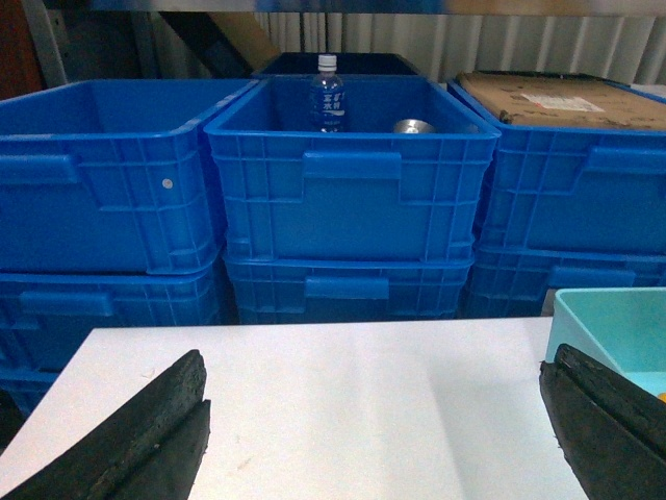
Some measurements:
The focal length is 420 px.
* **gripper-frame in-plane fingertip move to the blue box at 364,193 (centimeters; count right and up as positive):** 2, -10
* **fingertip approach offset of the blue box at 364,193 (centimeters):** 37
